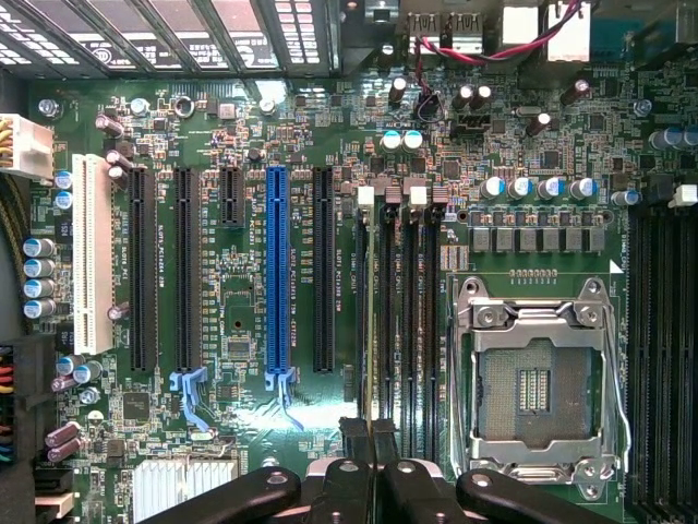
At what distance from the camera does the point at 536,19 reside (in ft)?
0.55

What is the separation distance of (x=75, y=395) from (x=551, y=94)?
0.26 m

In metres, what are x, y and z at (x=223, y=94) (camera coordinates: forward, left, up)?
(0.197, 0.058, 0.079)

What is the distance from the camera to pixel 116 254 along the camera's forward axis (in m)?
0.20

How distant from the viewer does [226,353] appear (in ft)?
0.65

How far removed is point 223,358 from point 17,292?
0.323 feet

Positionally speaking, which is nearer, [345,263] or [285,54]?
[285,54]

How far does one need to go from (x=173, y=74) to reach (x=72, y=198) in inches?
2.82

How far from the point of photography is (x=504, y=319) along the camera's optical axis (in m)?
0.19

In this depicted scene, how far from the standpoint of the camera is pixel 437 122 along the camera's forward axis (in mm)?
197

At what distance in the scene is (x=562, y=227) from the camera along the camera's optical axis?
19.7cm

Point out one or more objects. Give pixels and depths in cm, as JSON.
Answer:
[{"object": "processor socket", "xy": [534, 383], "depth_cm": 19.6}]

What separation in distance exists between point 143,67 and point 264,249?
3.77 inches

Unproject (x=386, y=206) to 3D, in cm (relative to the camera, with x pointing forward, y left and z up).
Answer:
(18.3, -1.6, 2.6)

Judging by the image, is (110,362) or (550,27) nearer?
(550,27)

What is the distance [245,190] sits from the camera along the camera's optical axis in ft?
0.65

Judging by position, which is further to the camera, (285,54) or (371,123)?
(371,123)

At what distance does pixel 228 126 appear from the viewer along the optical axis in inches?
7.75
